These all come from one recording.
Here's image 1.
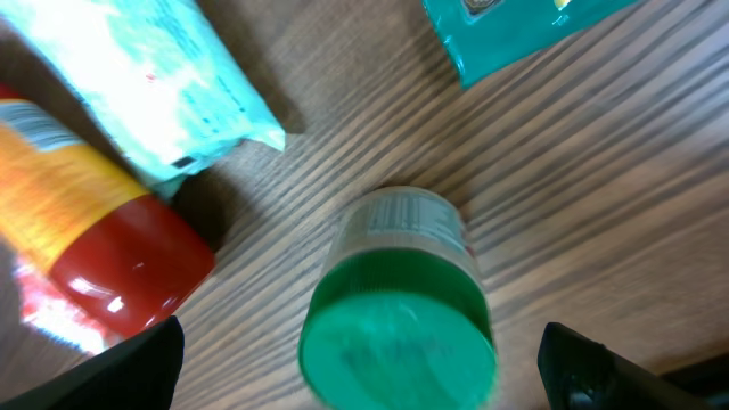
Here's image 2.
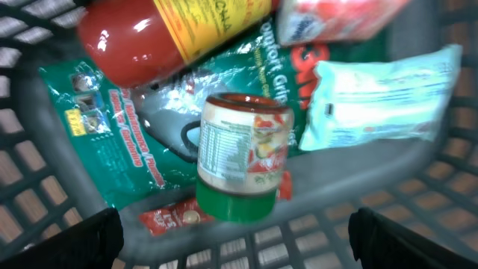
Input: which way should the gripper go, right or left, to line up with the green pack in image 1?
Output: right
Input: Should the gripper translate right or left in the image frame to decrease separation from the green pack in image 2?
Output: left
